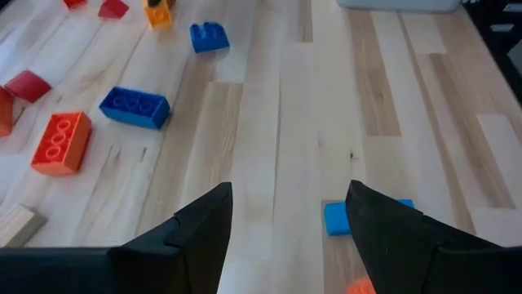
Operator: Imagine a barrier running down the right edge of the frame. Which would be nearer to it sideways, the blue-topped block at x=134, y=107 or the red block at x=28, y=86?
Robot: the blue-topped block
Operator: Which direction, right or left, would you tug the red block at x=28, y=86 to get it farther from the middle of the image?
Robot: left
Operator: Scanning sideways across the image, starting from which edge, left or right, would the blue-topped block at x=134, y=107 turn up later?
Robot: right
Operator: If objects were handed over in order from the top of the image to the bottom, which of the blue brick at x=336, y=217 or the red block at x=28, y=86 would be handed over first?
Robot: the red block
